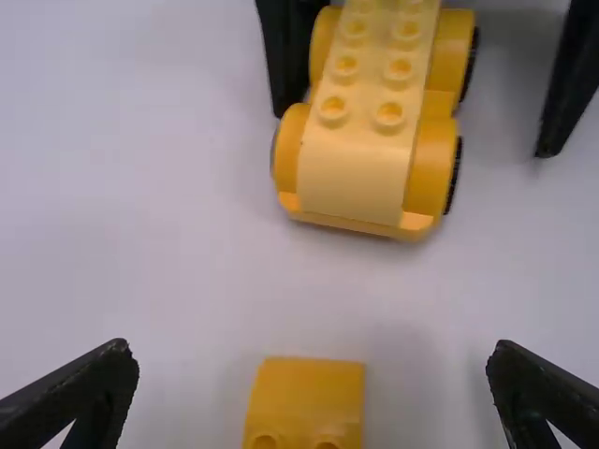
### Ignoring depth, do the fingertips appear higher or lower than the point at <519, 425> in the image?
In the image, the fingertips appear higher than the point at <519, 425>.

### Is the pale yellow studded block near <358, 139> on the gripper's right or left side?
Easy: right.

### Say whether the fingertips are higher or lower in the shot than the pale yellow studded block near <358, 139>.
In the shot, the fingertips appear lower than the pale yellow studded block near <358, 139>.

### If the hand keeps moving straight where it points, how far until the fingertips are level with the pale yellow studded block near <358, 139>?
Around 3.6 centimetres to go.

